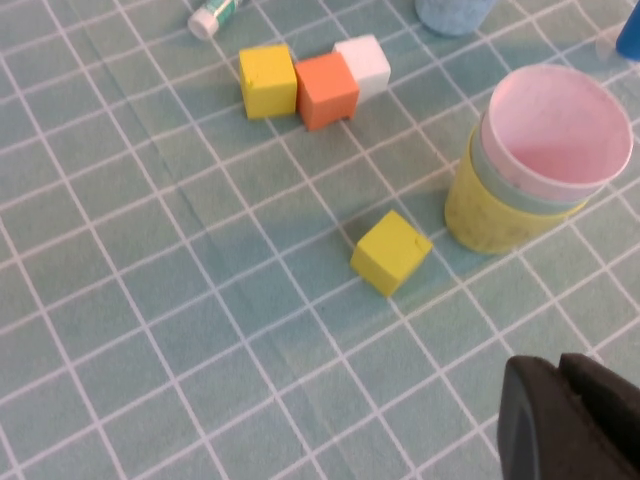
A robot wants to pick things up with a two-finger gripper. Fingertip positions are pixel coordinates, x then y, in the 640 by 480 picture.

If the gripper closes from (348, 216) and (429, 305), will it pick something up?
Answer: Yes

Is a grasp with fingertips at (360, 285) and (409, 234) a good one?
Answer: No

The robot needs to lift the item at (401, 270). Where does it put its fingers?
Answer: [[354, 233], [420, 289]]

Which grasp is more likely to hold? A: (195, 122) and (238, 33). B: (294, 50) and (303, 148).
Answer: B

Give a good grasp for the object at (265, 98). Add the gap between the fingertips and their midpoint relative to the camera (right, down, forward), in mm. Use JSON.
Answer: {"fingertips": [[293, 60], [302, 137]], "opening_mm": 67, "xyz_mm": [-18, -108, 441]}

